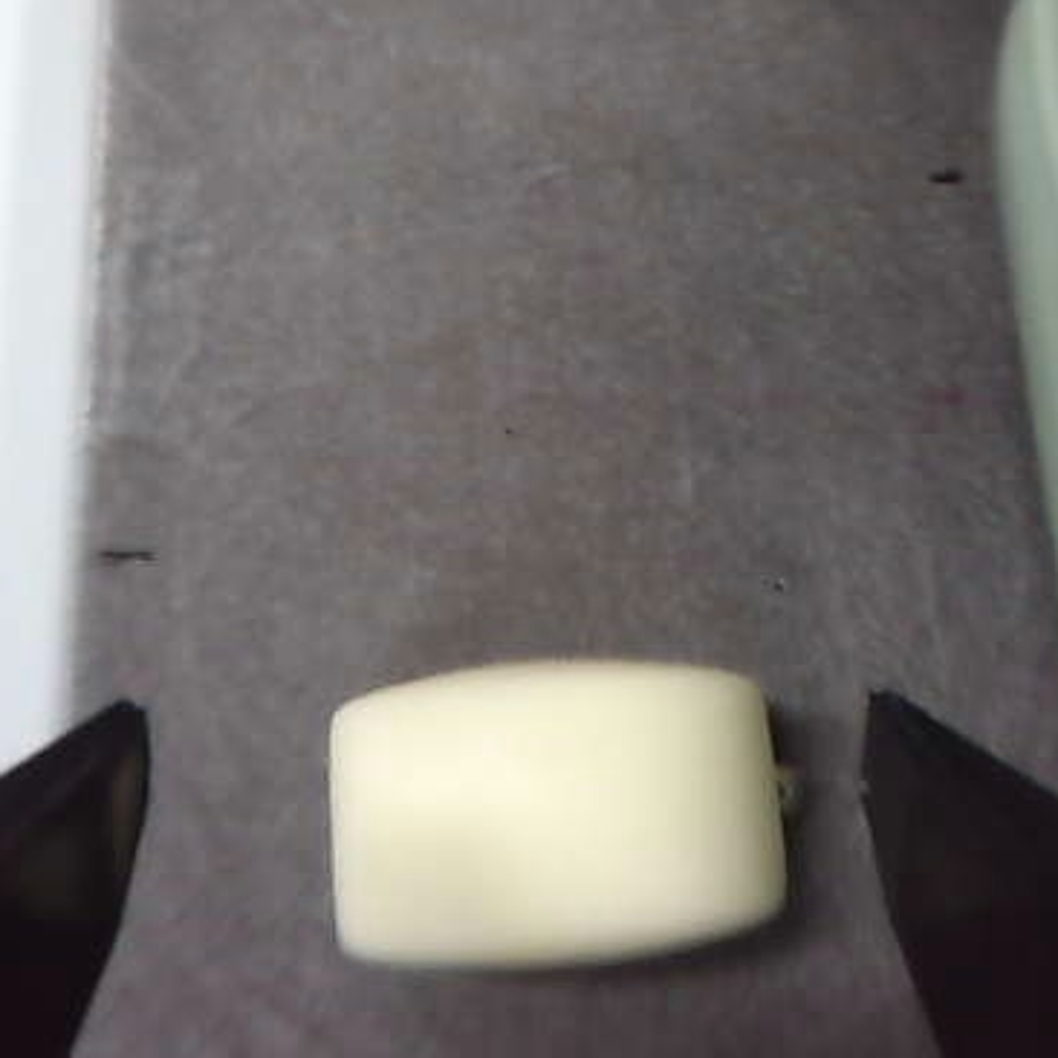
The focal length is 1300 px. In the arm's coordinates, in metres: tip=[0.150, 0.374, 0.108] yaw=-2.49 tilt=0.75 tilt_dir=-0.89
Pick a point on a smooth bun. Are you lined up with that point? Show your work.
Smooth bun: at (556, 813)
Spot straight below the gripper: (518, 792)
Gap right in the image: about 0.005 m
Gap up in the image: about -0.002 m
Image right, in the arm's axes = (cos(yaw), sin(yaw)) = (cos(-2.49), sin(-2.49)) = (-0.795, -0.606)
Image up, in the arm's axes = (-sin(yaw), cos(yaw)) = (0.606, -0.795)
Move = gap right * image right + gap up * image up = 0.005 * (-0.795, -0.606) + (-0.002) * (0.606, -0.795) = (-0.005, -0.001) m
New position = tip + move = (0.150, 0.374) + (-0.005, -0.001) = (0.145, 0.373) m
Distance to move = sqrt((-0.005)^2 + (-0.001)^2) = 0.005 m
Lined up (within 0.02 m)? 0.005 < 0.02, so yes
